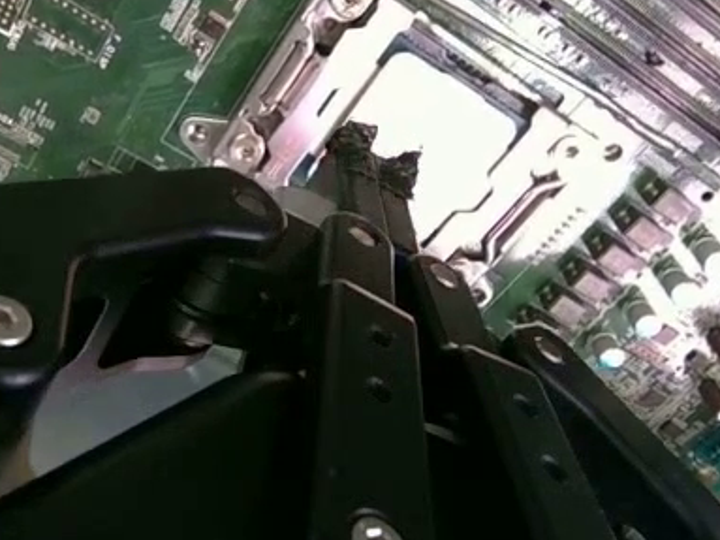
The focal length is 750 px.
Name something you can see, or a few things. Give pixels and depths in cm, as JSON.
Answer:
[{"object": "cpu cover", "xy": [350, 29], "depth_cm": 17.2}]

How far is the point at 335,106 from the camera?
18.2 centimetres

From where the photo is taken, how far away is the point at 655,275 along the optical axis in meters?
0.225

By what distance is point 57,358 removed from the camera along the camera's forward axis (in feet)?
0.233

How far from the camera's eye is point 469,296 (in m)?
0.125

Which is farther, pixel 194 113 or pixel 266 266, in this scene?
pixel 194 113

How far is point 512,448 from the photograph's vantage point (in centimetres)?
8.5

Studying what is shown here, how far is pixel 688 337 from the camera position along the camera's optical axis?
0.238 metres

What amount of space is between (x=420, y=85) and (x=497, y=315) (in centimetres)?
8.1

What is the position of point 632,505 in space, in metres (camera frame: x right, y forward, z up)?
(0.035, 0.100, -0.030)

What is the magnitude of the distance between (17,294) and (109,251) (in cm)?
1.6

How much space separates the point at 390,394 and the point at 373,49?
0.367 feet

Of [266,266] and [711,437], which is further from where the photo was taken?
[711,437]

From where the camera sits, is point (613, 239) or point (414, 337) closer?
point (414, 337)

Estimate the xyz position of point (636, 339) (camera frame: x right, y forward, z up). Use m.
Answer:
(0.084, 0.237, -0.021)

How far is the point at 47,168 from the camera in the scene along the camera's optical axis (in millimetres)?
195

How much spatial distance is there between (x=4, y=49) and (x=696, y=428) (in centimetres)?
24.2

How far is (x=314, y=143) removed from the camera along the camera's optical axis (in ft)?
0.615
